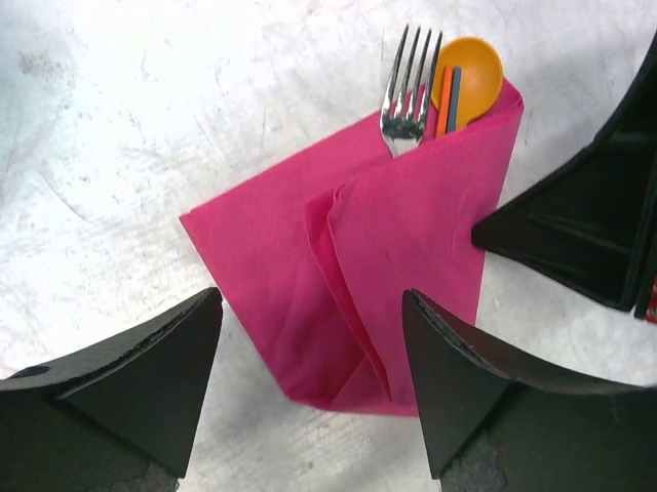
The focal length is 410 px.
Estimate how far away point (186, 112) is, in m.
0.213
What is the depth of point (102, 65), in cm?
21.0
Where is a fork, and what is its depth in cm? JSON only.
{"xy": [402, 130], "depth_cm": 22.6}
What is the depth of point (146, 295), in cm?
19.8
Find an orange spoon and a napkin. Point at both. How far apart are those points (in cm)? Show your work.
Orange spoon: pixel (470, 53), depth ~ 22.7 cm
Napkin: pixel (270, 235), depth ~ 20.9 cm
Gap across the image ~ 15.2 cm
Depth gap = 22.7 - 20.9 = 1.8 cm
Straight-line distance = sqrt(gap across the image**2 + depth gap**2) = sqrt(15.2**2 + 1.8**2) = 15.3 cm
